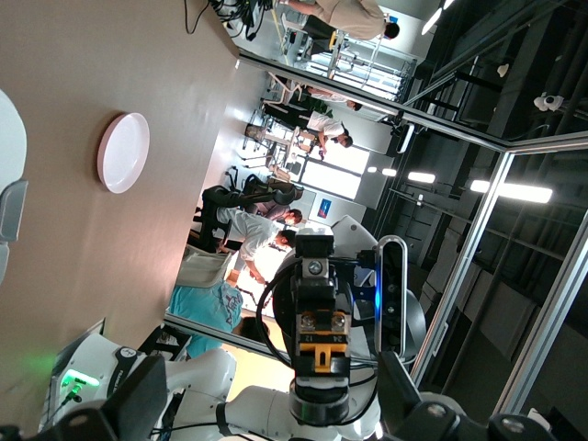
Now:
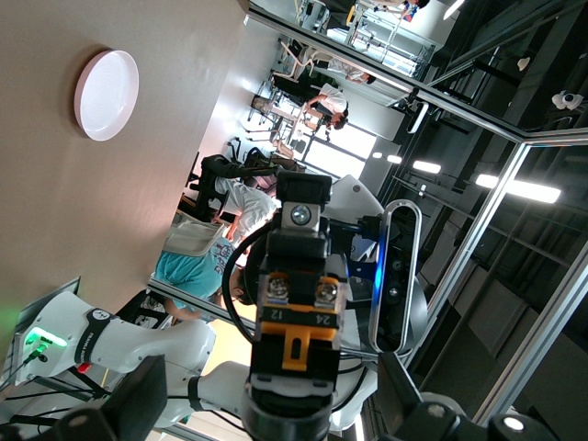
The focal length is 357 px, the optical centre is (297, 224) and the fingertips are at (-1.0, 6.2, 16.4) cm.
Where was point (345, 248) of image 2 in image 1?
[349, 278]
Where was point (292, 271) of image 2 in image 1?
[315, 310]
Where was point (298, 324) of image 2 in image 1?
[322, 343]
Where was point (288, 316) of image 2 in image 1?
[316, 338]
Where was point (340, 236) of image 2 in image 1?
[344, 270]
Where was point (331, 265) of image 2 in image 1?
[339, 303]
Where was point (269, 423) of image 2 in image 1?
[309, 408]
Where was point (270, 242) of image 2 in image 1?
[297, 290]
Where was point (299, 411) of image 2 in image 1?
[327, 398]
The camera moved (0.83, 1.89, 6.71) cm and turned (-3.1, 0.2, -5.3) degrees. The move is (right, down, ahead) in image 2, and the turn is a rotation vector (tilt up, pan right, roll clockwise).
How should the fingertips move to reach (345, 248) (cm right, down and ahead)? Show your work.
Match in image 1: (349, 278)
Lens distortion: small
Without the rotation = (349, 278) rotated by (3.1, -0.2, 5.3) degrees = (343, 263)
Shift in y = 263 - 248 = 15 px
Pixels from centre = 263 - 224 = 39 px
Depth = (focal length * move down - pixels from centre * move ahead) / shift = (357 * 1.89 - 39 * 6.71) / 15 = (674.73 - 261.69) / 15 = 413.04 / 15 = 27.5 cm
Right of the camera = (x - centre x) * depth / focal length = (345 - 297) * 27.5 / 357 = 3.7 cm
Down from the camera = (y - centre y) * depth / focal length = (248 - 224) * 27.5 / 357 = 1.8 cm
From the fingertips = (right, down, depth) - fingertips = (3.7, 1.8, 27.5) - (-1.0, 6.2, 16.4) = (4.7, -4.4, 11.1) cm
Between the fingers? no
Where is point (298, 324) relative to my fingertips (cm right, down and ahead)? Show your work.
Match in image 1: (322, 343)
Lens distortion: small
Without the rotation = (322, 343) rotated by (3.1, -0.2, 5.3) degrees = (310, 324)
Shift in x = 310 - 298 = 12 px
Pixels from centre = 310 - 297 = 13 px
Depth = (focal length * move right - pixels from centre * move ahead) / shift = (357 * 0.83 - 13 * 6.71) / 12 = (296.31 - 87.23) / 12 = 209.08 / 12 = 17.4 cm
Right of the camera = (x - centre x) * depth / focal length = (298 - 297) * 17.4 / 357 = 0.0 cm
Down from the camera = (y - centre y) * depth / focal length = (324 - 224) * 17.4 / 357 = 4.9 cm
From the fingertips = (right, down, depth) - fingertips = (0.0, 4.9, 17.4) - (-1.0, 6.2, 16.4) = (1.0, -1.3, 1.0) cm
Between the fingers? maybe
